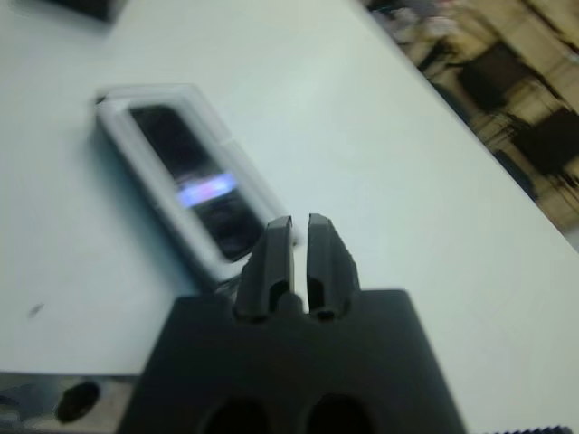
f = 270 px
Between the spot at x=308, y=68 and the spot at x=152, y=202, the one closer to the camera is the spot at x=152, y=202.
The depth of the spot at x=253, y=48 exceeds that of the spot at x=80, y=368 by 16.5cm.
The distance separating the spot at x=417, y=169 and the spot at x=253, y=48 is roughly 21.6cm.
